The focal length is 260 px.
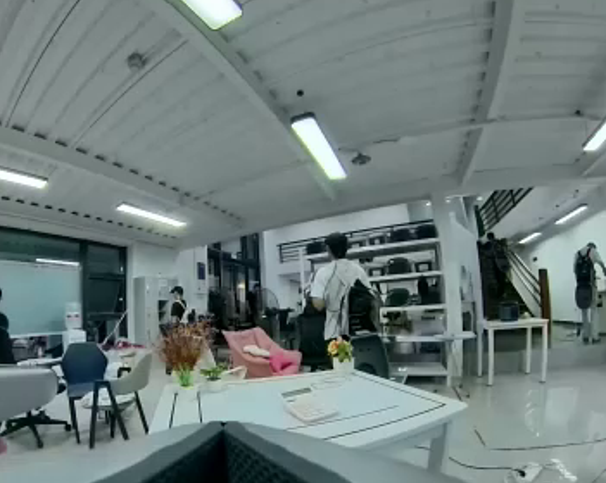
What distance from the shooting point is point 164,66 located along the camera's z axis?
1649 millimetres

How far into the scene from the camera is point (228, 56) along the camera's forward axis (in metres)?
1.58

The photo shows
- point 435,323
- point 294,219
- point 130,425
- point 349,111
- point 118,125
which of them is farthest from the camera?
point 294,219

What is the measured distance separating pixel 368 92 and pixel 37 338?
537.1 cm

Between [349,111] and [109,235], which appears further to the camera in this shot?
[109,235]

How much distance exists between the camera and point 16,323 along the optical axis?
2254 mm

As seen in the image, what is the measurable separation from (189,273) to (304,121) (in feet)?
13.18

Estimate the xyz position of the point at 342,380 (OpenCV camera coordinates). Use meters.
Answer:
(0.166, 0.493, 0.885)

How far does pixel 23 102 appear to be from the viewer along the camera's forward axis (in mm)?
1312

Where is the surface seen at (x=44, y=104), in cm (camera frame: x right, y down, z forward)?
(-198.8, -131.0, 144.2)

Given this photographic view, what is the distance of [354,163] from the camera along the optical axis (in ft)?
9.26

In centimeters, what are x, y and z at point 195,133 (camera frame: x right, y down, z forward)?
(-100.4, -112.1, 245.5)

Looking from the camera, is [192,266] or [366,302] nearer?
[366,302]

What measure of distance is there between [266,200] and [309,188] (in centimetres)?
72.6

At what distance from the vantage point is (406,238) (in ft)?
12.39

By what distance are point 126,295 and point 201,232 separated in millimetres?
1955

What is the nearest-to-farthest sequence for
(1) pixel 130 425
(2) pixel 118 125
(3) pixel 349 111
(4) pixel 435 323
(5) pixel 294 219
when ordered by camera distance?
(1) pixel 130 425
(2) pixel 118 125
(3) pixel 349 111
(4) pixel 435 323
(5) pixel 294 219

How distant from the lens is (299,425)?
0.51m

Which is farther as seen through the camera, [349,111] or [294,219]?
[294,219]

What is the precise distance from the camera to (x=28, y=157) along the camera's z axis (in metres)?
1.86

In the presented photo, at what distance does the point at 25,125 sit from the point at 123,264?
3.44 m

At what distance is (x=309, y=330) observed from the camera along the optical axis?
135.06 inches

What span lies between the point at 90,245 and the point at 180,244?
176.7 cm
